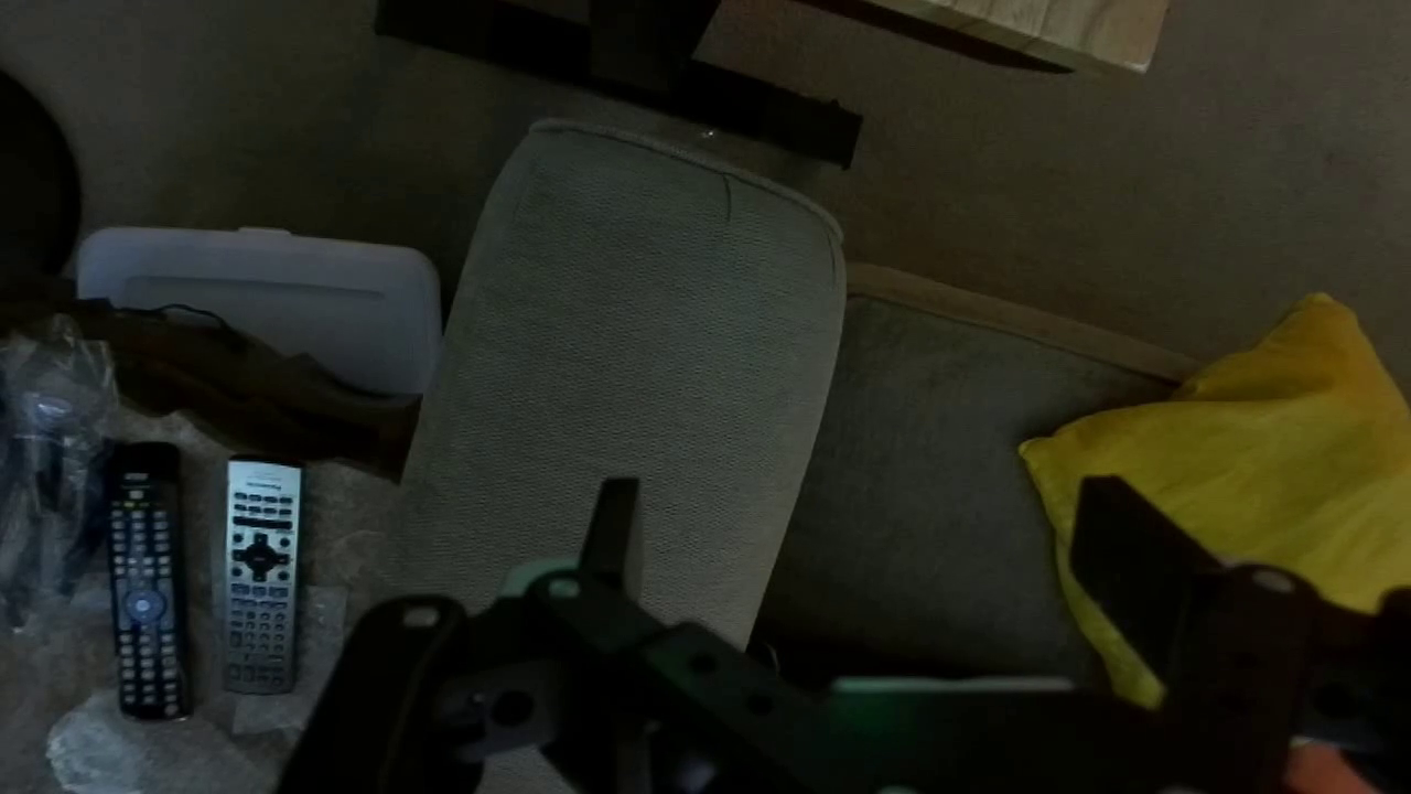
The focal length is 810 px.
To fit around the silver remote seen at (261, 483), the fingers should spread 4.8 centimeters.
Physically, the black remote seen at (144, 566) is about 20.8 centimeters in length.
